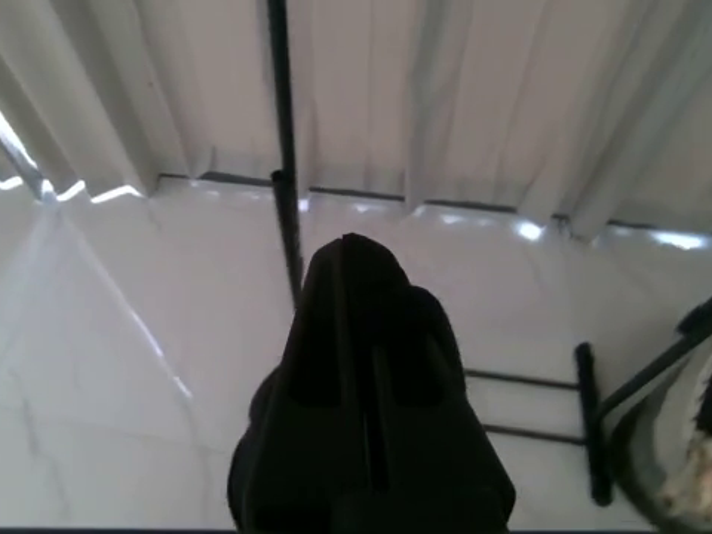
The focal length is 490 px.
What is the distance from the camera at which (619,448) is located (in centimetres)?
116.8

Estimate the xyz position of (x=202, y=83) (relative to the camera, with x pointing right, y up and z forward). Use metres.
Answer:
(-0.461, 0.550, 1.405)

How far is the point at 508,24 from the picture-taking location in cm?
122.0

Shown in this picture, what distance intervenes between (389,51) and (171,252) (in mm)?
897

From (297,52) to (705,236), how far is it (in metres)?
1.382

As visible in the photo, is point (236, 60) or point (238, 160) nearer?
point (236, 60)

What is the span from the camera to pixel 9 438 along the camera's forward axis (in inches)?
45.05

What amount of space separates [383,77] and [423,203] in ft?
1.518

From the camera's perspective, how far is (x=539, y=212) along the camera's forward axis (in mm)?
1588

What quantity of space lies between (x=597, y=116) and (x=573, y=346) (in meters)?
0.620

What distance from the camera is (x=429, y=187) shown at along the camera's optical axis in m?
1.621

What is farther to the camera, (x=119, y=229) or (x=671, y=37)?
(x=119, y=229)

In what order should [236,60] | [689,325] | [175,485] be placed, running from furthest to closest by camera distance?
[236,60] > [175,485] > [689,325]

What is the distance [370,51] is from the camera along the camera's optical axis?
1308 mm

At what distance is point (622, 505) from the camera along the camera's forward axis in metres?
1.158

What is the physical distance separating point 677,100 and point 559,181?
0.350 m

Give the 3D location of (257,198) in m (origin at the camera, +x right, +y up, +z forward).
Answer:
(-0.346, 0.240, 1.661)

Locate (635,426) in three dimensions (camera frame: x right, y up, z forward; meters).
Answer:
(0.606, -0.349, 1.109)

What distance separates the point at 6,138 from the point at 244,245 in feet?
2.909

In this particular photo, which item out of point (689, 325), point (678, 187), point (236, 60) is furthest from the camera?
point (678, 187)

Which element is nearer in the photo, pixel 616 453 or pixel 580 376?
pixel 616 453

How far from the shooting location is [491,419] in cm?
126.1

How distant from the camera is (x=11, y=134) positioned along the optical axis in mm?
1501
